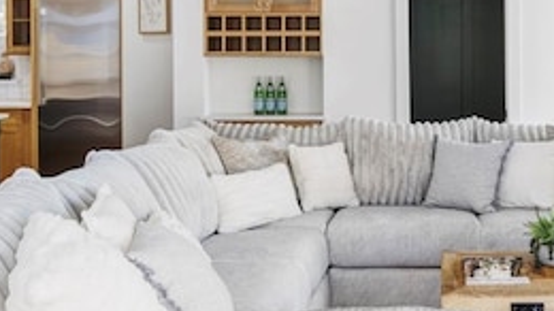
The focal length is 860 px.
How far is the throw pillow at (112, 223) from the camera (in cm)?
266.8
